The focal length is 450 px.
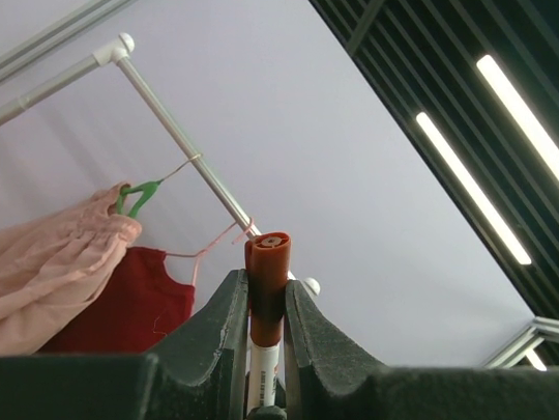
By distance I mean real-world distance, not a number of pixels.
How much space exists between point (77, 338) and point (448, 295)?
67.3 cm

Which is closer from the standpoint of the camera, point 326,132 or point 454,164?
point 326,132

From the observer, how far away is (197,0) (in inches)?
34.91

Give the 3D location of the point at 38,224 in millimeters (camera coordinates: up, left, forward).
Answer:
(-25, 420, 764)

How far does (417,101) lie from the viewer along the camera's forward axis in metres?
2.94

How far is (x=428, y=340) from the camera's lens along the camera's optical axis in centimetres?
86.5

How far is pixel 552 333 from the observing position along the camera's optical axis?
0.84 meters

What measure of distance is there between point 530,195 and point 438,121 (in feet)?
2.34

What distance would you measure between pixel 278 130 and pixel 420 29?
203.9 centimetres

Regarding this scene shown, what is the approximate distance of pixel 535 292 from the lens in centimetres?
300.8

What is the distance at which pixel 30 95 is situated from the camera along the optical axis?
65.8 centimetres

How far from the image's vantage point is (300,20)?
90.6 cm

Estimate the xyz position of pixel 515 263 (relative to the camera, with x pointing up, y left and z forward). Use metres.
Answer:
(-0.360, -1.564, 2.983)

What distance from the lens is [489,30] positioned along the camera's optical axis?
2183 mm

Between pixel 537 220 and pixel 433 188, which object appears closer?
pixel 433 188

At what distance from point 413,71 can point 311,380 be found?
2.99m

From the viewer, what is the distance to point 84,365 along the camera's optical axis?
0.110ft

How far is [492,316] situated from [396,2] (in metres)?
2.21

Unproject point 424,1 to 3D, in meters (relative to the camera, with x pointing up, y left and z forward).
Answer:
(1.075, -0.751, 2.367)

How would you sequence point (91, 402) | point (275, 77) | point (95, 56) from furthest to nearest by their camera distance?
point (275, 77) → point (95, 56) → point (91, 402)

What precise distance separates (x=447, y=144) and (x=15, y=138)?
260.2 centimetres

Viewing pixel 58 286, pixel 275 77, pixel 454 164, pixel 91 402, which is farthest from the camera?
pixel 454 164

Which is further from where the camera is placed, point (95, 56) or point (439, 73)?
point (439, 73)
